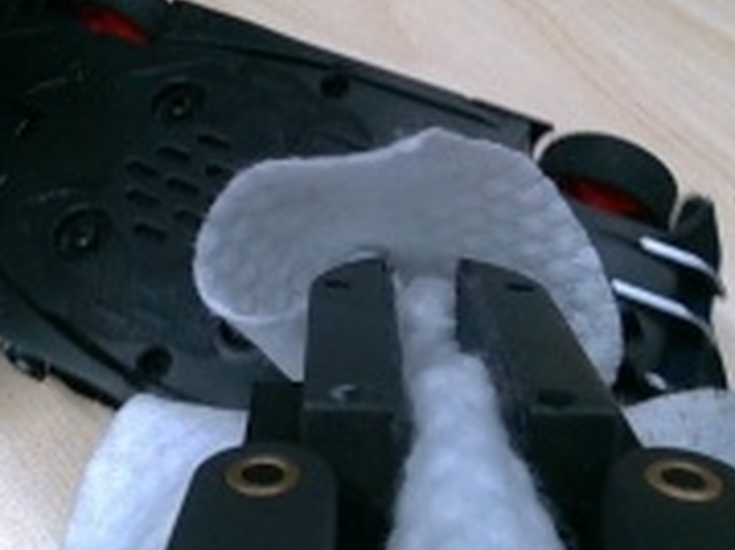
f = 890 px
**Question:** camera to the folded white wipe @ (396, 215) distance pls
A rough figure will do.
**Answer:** 11 centimetres.

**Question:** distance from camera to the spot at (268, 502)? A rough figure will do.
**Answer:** 7 centimetres.

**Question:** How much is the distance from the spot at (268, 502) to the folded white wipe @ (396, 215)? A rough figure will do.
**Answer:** 5 centimetres.

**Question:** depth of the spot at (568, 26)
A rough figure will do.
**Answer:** 20 centimetres.

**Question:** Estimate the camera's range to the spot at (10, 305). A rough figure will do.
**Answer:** 13 centimetres.

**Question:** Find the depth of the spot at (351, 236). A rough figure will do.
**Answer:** 11 centimetres.

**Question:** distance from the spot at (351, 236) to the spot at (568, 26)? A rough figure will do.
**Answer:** 11 centimetres.

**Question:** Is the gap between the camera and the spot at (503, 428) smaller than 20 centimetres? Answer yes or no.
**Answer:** Yes.

